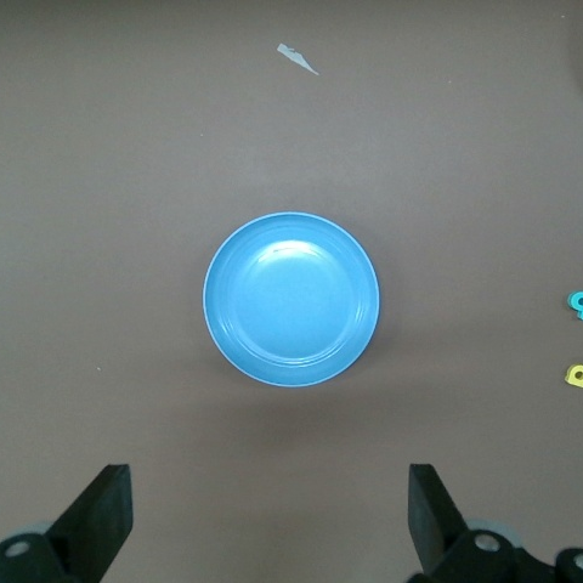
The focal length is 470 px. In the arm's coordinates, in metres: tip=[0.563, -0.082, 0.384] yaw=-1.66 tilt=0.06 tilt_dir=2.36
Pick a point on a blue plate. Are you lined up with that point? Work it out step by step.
Blue plate: pixel (292, 300)
Spot straight below the gripper: (305, 305)
Offset right in the image: about -0.016 m
Offset up in the image: about 0.006 m
Image right, in the arm's axes = (cos(yaw), sin(yaw)) = (cos(-1.66), sin(-1.66)) = (-0.089, -0.996)
Image up, in the arm's axes = (-sin(yaw), cos(yaw)) = (0.996, -0.089)
Move = offset right * image right + offset up * image up = -0.016 * (-0.089, -0.996) + 0.006 * (0.996, -0.089) = (0.007, 0.015) m
Target = tip + move = (0.563, -0.082) + (0.007, 0.015) = (0.570, -0.067) m
Length of the move = sqrt(0.007^2 + 0.015^2) = 0.017 m
Lined up (within 0.02 m)? 0.017 < 0.02, so yes
